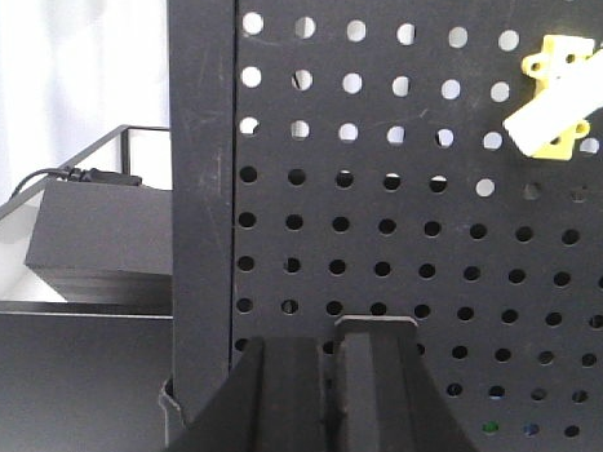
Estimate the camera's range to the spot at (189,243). 0.217 m
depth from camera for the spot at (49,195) 0.283 m
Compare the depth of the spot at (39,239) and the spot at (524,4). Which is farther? the spot at (39,239)
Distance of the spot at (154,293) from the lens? 0.285 m
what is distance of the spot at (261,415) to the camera 0.087 m
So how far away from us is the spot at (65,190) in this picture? 0.288 m
